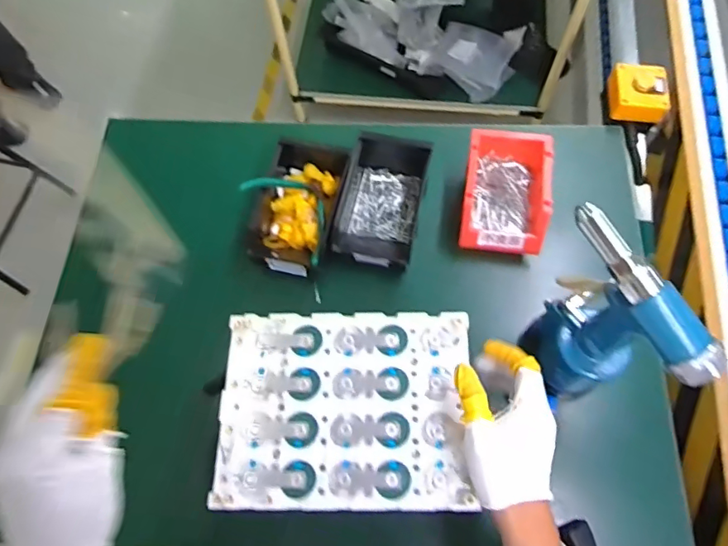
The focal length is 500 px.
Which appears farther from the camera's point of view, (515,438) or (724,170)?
(724,170)

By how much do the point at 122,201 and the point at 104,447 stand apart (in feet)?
1.801

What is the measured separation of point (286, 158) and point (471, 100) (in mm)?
1056

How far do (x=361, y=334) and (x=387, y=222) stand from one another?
26.0 centimetres

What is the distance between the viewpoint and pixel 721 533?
0.535m

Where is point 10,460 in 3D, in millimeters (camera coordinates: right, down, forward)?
(-245, 130, 355)

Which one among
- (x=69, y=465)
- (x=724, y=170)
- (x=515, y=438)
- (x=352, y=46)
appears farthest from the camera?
(x=352, y=46)

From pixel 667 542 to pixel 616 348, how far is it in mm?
286

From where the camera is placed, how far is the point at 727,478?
0.540 meters

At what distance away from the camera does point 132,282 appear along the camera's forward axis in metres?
0.820

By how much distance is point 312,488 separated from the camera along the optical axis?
1.495 ft

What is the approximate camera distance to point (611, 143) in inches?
30.06

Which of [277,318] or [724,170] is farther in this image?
[724,170]

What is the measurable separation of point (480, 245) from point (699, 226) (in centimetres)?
29.4

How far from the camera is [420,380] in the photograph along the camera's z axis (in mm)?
486

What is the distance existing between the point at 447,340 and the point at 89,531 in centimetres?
32.9

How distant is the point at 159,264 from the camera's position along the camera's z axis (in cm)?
83.4

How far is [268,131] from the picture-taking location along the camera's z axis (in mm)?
809

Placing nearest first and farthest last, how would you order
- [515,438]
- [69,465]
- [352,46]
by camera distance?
[69,465] < [515,438] < [352,46]

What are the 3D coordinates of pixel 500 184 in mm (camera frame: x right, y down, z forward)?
(189, -122, 686)

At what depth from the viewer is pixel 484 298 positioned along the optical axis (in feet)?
2.389

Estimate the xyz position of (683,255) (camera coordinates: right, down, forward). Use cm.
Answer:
(44.1, -2.5, 67.9)

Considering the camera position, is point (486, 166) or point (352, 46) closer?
point (486, 166)
